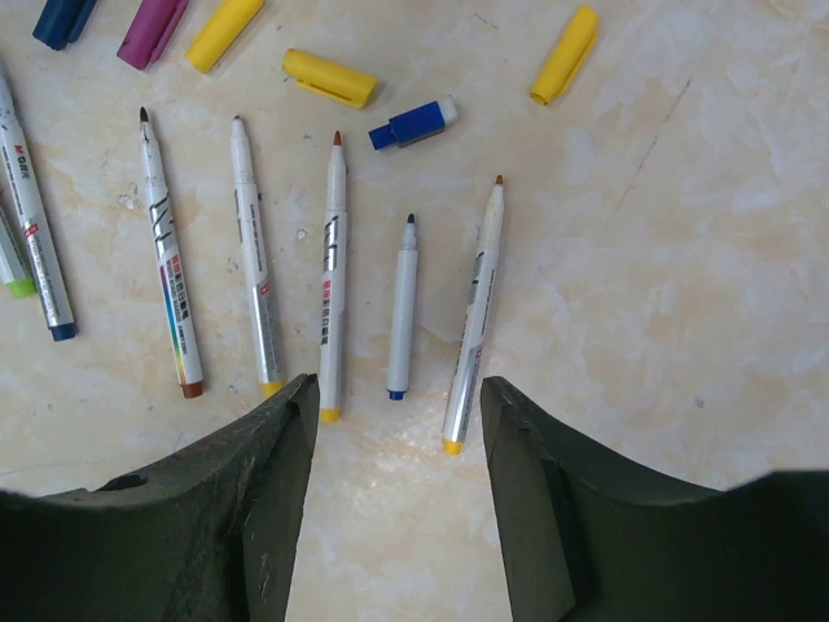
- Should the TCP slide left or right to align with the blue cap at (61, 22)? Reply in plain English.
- Left, I think.
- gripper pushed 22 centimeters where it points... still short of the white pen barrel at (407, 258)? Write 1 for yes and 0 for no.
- 0
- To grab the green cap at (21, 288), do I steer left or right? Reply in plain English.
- I'd say left.
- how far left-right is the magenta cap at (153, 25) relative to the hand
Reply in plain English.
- 11.0 centimeters to the left, more or less.
